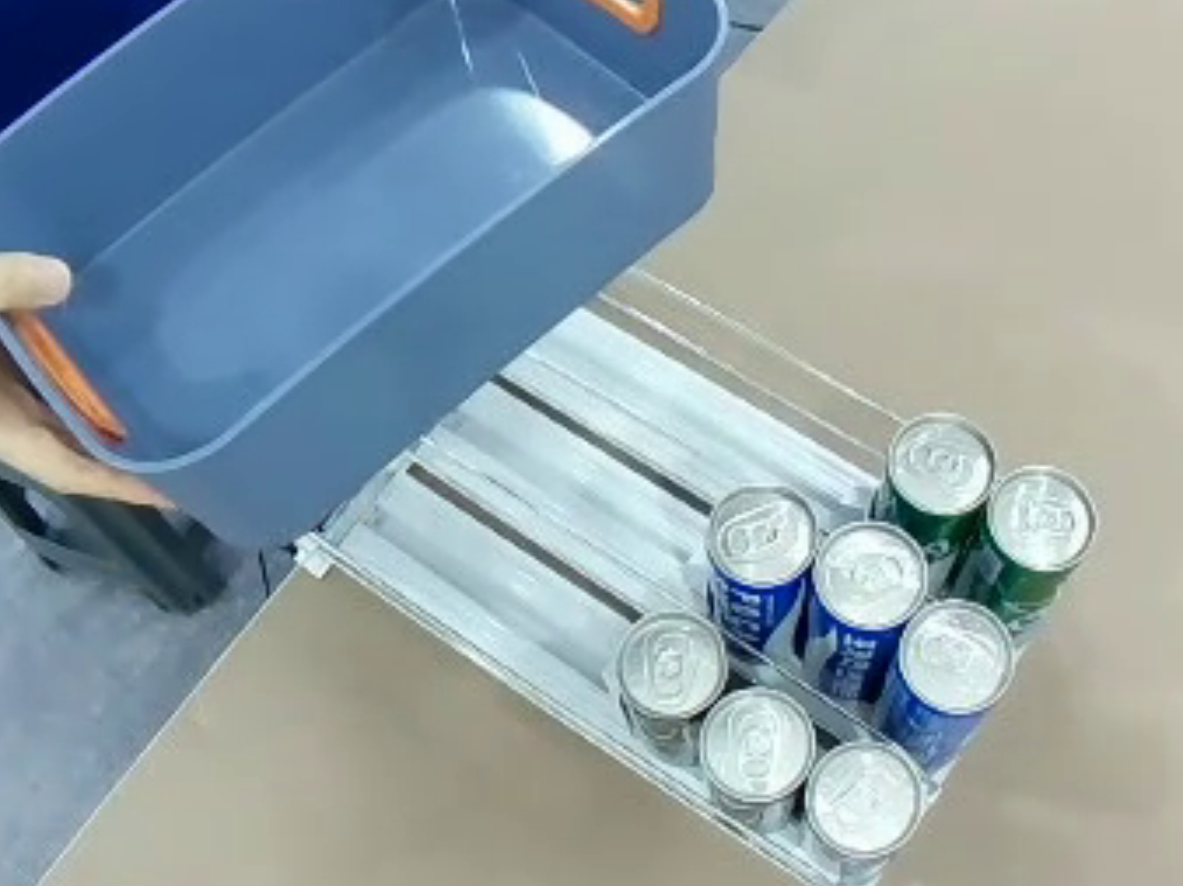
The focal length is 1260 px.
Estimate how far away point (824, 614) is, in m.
0.56
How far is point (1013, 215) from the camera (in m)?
0.77
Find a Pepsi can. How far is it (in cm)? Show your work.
Position in the image: (761, 527)
Edges: (712, 569), (810, 569)
Apparent span = 810 - 712 = 98 px
True span ≈ 4.4 cm
Distance = focal length * true span / apparent span = 1260 * 4.4 / 98 = 56.6 cm
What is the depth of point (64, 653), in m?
1.73
